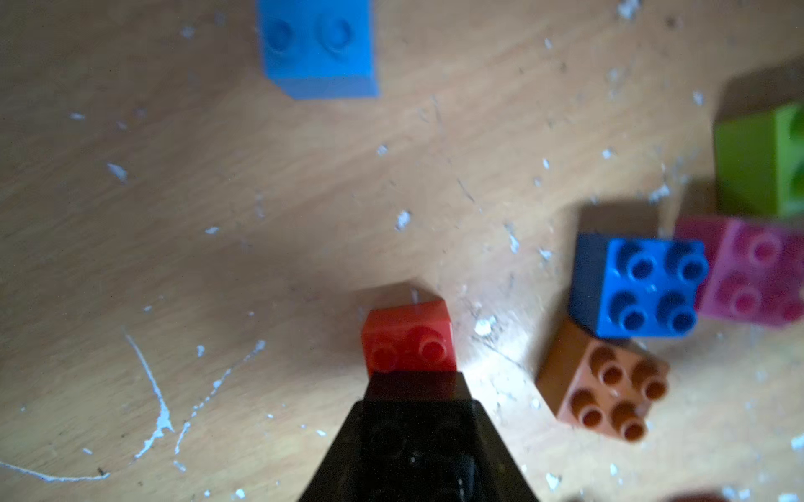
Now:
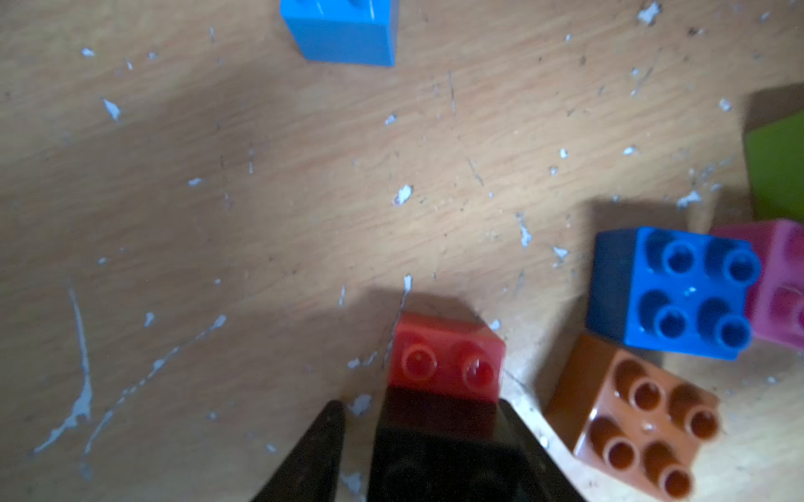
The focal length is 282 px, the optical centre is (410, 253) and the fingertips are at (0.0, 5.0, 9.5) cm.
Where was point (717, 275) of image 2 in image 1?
[673, 276]
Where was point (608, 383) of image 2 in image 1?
[583, 365]
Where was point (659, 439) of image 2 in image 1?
[624, 399]
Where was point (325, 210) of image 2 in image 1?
[334, 242]
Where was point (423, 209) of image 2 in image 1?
[421, 231]
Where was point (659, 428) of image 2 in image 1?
[622, 394]
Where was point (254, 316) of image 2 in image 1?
[288, 337]
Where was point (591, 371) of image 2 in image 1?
[571, 354]
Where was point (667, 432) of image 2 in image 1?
[629, 395]
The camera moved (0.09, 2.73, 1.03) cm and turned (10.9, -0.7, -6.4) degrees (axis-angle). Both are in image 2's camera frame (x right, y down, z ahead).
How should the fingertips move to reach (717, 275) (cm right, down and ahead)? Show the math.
In image 1: (673, 276)
Lens distortion: small
Without the rotation = (673, 276) rotated by (-10.9, 0.7, 6.4) degrees = (684, 364)
Shift in y = 364 − 275 = 89 px
Pixels from centre = 364 − 253 = 111 px
Depth = (focal length × move down − pixels from centre × move ahead) ÷ shift = (282 × 2.73 − 111 × 1.03) ÷ 89 = (769.86 − 114.33) ÷ 89 = 655.53 ÷ 89 = 7.4 cm
Right of the camera = (x − centre x) × depth ÷ focal length = (717 − 410) × 7.4 ÷ 282 = 8.1 cm
Down from the camera = (y − centre y) × depth ÷ focal length = (275 − 253) × 7.4 ÷ 282 = 0.6 cm
From the fingertips = (right, down, depth) − fingertips = (8.1, 0.6, 7.4) − (0.0, 5.0, 9.5) = (8.1, -4.4, -2.1) cm
Between the fingers? no
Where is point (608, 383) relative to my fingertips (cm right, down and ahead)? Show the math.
In image 1: (583, 365)
Lens distortion: small
Without the rotation = (583, 365) rotated by (-10.9, 0.7, 6.4) degrees = (589, 456)
Shift in y = 456 − 383 = 73 px
Pixels from centre = 456 − 253 = 203 px
Depth = (focal length × move down − pixels from centre × move ahead) ÷ shift = (282 × 2.73 − 203 × 1.03) ÷ 73 = (769.86 − 209.09) ÷ 73 = 560.77 ÷ 73 = 7.7 cm
Right of the camera ≈ 5.4 cm
Down from the camera ≈ 3.3 cm
From the fingertips = (right, down, depth) − fingertips = (5.4, 3.3, 7.7) − (0.0, 5.0, 9.5) = (5.4, -1.7, -1.8) cm
Between the fingers? no
